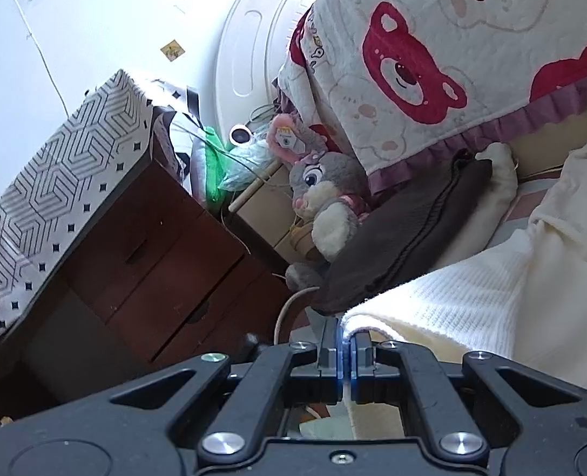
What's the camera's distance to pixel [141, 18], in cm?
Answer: Estimated at 141.6 centimeters.
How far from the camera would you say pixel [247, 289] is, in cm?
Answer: Pixel [247, 289] sits about 86.6 centimeters away.
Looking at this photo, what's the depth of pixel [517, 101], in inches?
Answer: It's roughly 20.9 inches from the lens.
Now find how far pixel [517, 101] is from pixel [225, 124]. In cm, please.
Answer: 105.8 centimeters or so.
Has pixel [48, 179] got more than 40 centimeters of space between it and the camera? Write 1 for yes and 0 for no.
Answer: 1
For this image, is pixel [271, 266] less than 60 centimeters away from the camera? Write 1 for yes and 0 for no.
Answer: 0
